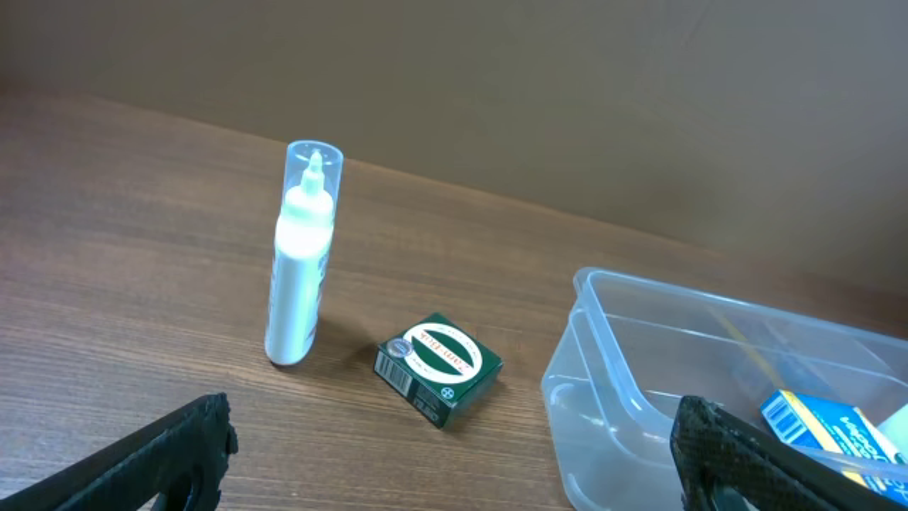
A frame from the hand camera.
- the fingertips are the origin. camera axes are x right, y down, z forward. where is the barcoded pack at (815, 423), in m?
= 0.271, 0.092, 0.246
